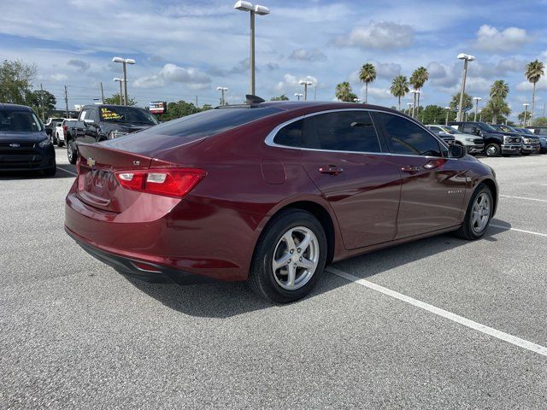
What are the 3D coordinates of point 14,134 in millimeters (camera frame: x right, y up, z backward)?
(-5849, 1595, -10055)

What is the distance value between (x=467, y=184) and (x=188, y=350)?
157 inches

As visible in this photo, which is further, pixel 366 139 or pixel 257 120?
pixel 366 139

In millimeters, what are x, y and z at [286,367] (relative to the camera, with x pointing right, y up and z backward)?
(79, -971, -2650)

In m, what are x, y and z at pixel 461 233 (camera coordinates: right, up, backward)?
(2.38, -0.36, -5.61)

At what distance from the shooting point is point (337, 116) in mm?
4016

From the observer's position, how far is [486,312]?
3510 mm

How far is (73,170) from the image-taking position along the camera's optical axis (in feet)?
39.9

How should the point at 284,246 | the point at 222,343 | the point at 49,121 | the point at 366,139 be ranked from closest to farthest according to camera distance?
the point at 222,343 < the point at 284,246 < the point at 366,139 < the point at 49,121

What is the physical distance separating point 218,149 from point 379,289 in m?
1.90

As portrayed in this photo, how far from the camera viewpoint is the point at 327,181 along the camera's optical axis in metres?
3.66

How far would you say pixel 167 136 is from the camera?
11.6 feet

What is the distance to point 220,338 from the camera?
9.75 feet

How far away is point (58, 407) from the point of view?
2.24 metres

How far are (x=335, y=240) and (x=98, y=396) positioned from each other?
2.19 m

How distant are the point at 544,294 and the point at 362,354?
2.15 meters

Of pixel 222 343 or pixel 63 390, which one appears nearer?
pixel 63 390

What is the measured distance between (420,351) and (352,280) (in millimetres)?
1274

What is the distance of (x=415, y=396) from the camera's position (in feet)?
7.89

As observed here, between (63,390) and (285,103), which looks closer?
(63,390)

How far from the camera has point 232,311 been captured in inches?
134

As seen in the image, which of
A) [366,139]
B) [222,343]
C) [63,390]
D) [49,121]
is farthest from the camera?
[49,121]

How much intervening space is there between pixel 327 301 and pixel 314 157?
1.18 meters
